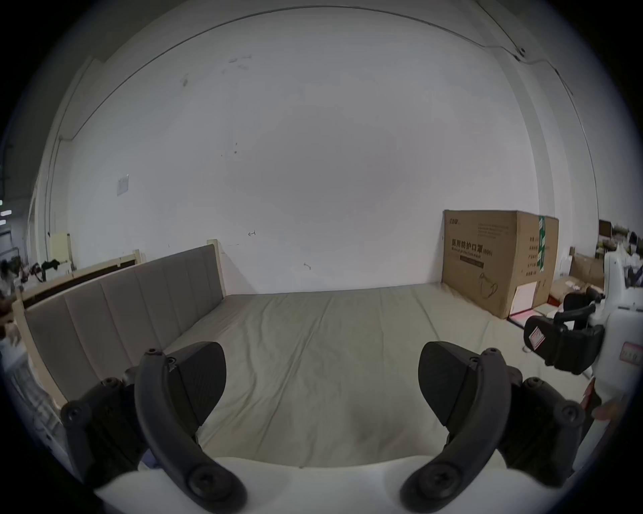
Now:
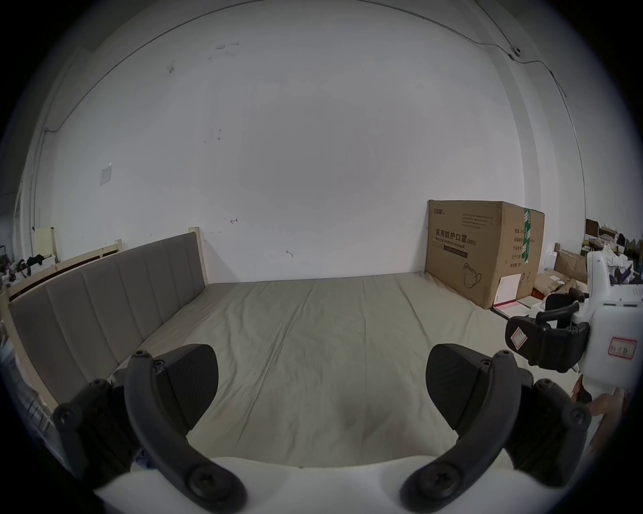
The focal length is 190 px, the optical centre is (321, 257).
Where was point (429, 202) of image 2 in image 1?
[445, 212]
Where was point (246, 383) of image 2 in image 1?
[265, 395]
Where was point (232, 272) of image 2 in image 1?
[250, 284]
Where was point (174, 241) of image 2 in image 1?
[193, 253]
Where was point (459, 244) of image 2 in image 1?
[475, 254]
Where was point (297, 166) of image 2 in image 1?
[313, 179]
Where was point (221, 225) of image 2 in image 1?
[239, 238]
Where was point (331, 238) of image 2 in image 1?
[348, 251]
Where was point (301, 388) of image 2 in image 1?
[320, 400]
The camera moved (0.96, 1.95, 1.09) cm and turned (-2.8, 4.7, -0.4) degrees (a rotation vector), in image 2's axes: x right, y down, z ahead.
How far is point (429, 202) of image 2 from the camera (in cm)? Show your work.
Same point in image 1: (445, 212)
Lens distortion: too large to triangulate
Depth: about 111.8 cm
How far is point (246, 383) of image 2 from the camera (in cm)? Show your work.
Same point in image 1: (265, 395)
Lens distortion: too large to triangulate
Depth: about 40.1 cm
